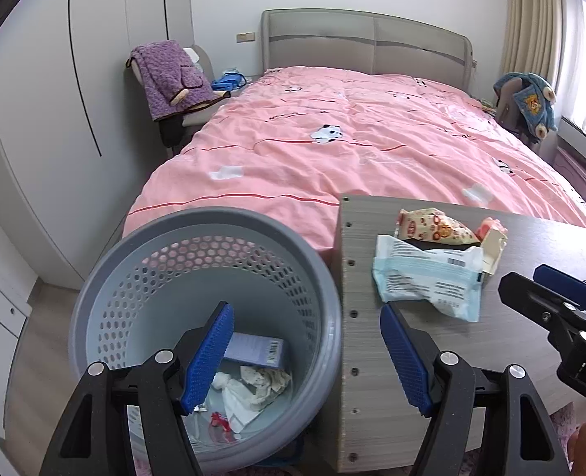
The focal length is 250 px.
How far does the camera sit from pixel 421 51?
1518 millimetres

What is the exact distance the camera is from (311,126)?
0.698 m

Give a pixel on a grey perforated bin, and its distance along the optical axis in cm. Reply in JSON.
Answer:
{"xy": [112, 263], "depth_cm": 23.3}

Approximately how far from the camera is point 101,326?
20.6 cm

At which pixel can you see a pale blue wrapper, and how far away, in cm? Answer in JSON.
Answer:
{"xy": [425, 279], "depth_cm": 19.9}

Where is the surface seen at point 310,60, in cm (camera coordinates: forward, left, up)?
(171.6, -12.3, 146.9)

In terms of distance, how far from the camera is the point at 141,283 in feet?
0.908

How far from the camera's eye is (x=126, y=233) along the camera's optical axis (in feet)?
1.715

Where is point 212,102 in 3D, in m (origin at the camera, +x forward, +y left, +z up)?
(1.301, 0.488, 0.810)

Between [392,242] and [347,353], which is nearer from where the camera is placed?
[347,353]

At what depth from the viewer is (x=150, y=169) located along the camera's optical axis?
1467 millimetres

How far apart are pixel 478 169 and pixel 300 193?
475 mm

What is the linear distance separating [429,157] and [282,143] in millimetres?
366

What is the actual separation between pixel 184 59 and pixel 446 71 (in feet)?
6.821

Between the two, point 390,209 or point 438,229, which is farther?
point 390,209

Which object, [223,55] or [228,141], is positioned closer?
[228,141]

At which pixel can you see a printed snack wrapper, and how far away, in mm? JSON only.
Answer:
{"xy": [433, 226], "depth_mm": 243}

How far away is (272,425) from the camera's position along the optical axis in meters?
0.128

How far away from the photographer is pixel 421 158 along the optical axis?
21.42 inches

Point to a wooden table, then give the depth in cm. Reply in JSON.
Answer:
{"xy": [359, 361], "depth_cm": 18.2}

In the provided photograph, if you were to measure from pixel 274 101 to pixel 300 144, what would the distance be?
46.1 cm
